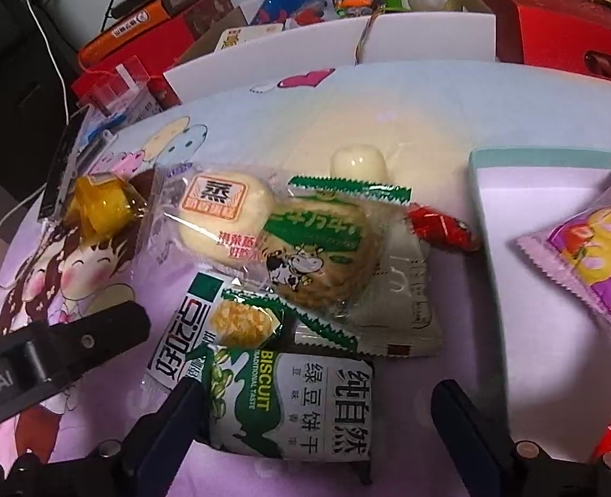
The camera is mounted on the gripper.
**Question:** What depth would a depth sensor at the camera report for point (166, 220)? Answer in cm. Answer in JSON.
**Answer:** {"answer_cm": 17.1}

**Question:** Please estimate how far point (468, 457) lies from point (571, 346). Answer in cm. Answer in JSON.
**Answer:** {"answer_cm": 9.0}

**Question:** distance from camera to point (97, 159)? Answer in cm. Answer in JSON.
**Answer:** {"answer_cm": 38.0}

